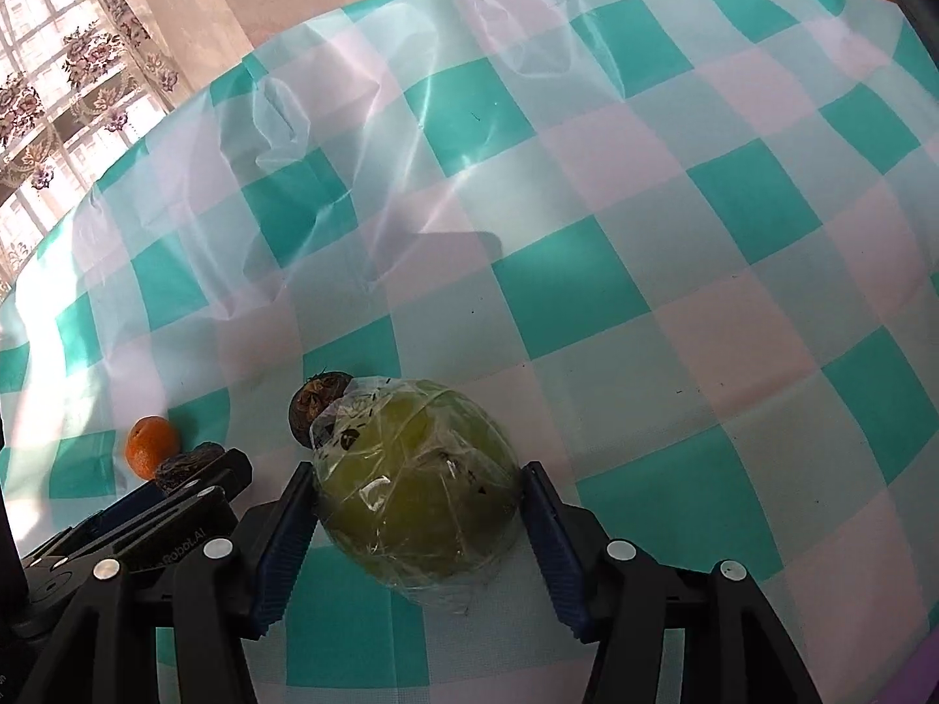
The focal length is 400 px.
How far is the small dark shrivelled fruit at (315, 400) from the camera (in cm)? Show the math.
Real size ≈ 3.3 cm
Opposite edges: (294, 436), (332, 372)
Size in pixels = √((332 - 294)² + (436 - 372)²) = 74 px
Depth = focal length × real size / size in pixels = 400 × 3.3 / 74 = 17.8 cm
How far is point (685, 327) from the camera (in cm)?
13.4
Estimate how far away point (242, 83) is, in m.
0.168
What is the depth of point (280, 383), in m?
0.215
